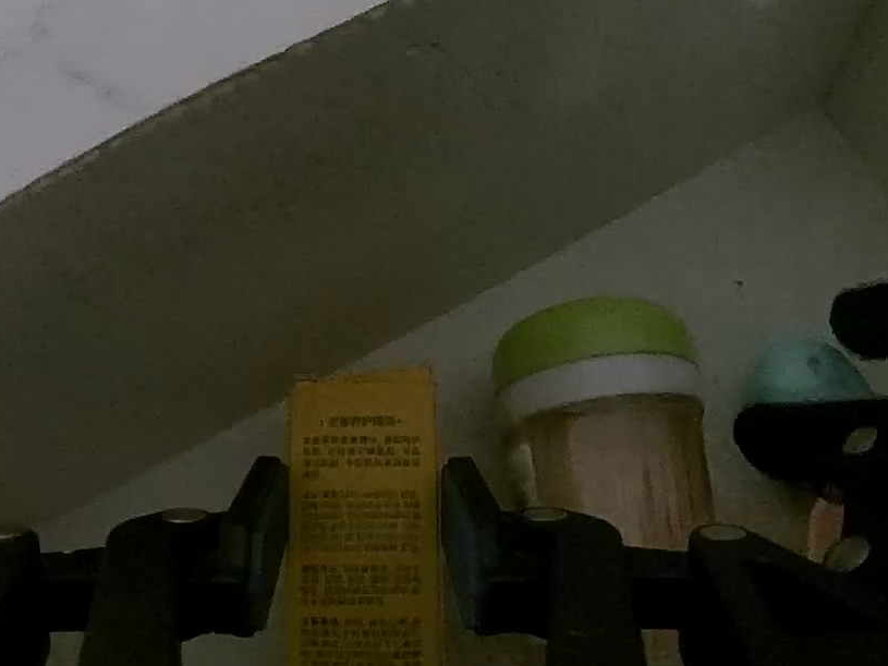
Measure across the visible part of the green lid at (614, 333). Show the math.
True span ≈ 3.9 cm
Edge pixels: (495, 351), (683, 323)
Span in the image = √((683 - 495)² + (351 - 323)²) = 190 px
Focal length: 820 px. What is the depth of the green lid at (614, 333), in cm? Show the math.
Depth = focal length × true span / span in the image = 820 × 3.9 / 190 = 16.8 cm
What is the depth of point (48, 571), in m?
0.096
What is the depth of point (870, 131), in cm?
20.2
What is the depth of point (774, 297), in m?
0.198
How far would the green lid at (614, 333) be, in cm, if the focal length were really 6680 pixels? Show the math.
Depth = focal length × true span / span in the image = 6680 × 3.9 / 190 = 137.1 cm
